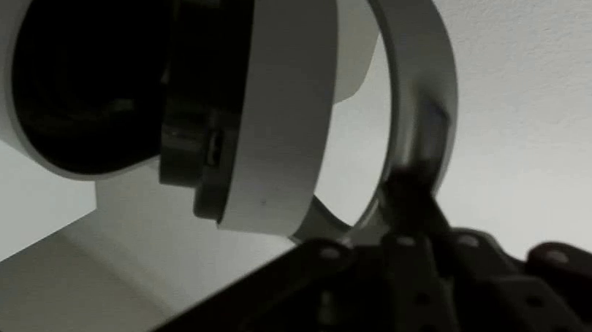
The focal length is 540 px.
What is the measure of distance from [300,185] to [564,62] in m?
0.445

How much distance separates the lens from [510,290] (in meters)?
0.099

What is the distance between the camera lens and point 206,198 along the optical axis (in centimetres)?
19.7

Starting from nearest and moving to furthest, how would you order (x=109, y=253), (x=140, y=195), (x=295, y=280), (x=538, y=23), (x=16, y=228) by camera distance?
(x=295, y=280), (x=538, y=23), (x=16, y=228), (x=140, y=195), (x=109, y=253)

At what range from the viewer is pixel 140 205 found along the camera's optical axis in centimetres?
96.7

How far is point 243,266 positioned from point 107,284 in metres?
0.345

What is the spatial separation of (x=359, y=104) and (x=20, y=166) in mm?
380

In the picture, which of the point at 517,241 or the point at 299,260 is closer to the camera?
the point at 299,260

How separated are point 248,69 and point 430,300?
10.7 cm

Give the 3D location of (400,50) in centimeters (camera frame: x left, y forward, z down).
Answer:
(-3.2, 16.3, -3.6)

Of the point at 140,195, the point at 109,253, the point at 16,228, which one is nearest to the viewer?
the point at 16,228

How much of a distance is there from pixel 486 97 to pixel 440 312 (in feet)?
1.746

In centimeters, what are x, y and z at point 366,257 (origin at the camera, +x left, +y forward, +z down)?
(-1.7, 12.9, 2.2)

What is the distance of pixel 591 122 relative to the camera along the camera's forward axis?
539 mm

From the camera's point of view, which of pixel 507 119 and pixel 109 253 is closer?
pixel 507 119

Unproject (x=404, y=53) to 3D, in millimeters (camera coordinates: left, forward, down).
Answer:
(-34, 164, -35)

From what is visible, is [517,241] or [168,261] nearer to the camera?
[517,241]

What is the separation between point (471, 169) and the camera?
626mm

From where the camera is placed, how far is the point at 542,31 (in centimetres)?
52.6

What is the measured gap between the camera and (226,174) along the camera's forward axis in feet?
0.626

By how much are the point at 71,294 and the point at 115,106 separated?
3.062 feet

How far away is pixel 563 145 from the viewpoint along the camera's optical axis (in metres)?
0.562

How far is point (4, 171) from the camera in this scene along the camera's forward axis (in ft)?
1.760
